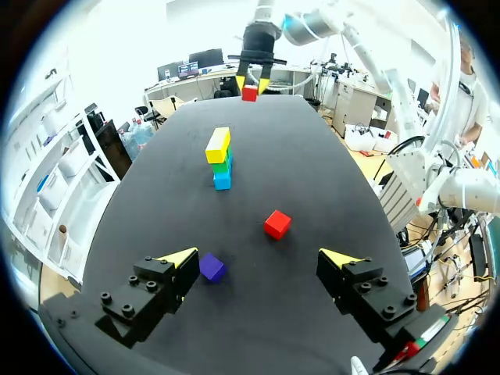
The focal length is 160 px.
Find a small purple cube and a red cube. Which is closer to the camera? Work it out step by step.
Small purple cube: at (212, 269), depth ≈ 20.2 cm
Red cube: at (278, 223), depth ≈ 25.0 cm
Depths: 20.2 < 25.0
Answer: small purple cube
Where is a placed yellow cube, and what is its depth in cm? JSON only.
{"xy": [217, 144], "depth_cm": 29.4}
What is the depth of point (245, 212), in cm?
29.8
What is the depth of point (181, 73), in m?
1.988
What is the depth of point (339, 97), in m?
1.755
